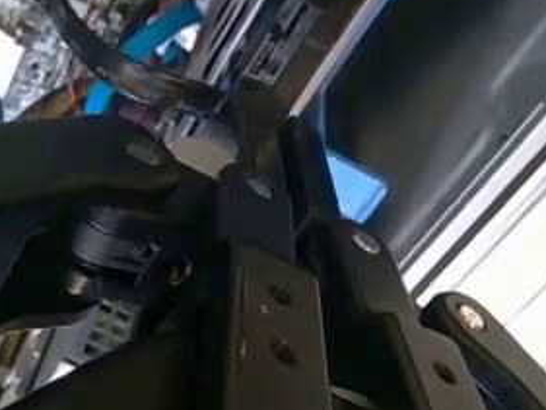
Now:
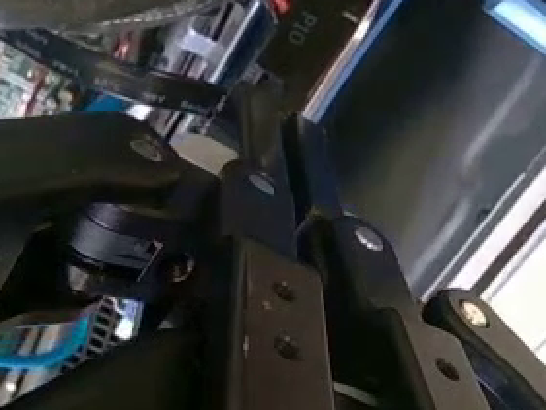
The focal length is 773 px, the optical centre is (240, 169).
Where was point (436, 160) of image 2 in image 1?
[465, 87]
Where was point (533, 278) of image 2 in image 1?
out of view
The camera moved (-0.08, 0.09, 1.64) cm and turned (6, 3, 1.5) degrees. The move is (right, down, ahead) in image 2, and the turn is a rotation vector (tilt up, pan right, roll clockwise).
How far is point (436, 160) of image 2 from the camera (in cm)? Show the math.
In image 1: (465, 87)
Lens distortion: small
Corrected for the turn = (465, 87) rotated by (-6, -3, -1.5) degrees = (419, 164)
Parallax in x = 419 - 436 = -17 px
Pixels from centre = 419 - 240 = 179 px
Depth = (focal length × move right - pixels from centre × move ahead) / parallax = (773 × (-0.08) - 179 × 1.64) / (-17) = (-61.84 - 293.56) / (-17) = -355.4 / (-17) = 20.9 cm
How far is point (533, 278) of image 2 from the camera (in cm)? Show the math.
In image 1: out of view, so can't triangulate
Depth ≈ 36.1 cm
